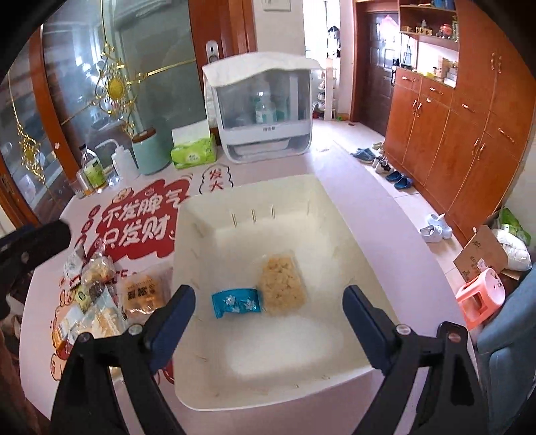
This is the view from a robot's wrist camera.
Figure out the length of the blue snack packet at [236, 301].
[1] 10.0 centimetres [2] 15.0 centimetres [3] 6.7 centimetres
[3]
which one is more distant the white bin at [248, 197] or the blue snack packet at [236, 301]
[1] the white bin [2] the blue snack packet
[1]
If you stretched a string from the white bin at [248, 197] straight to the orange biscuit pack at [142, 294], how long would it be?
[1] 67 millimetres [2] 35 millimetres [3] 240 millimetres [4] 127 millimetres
[3]
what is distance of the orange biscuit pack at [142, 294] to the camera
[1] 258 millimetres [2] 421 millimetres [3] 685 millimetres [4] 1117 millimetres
[1]
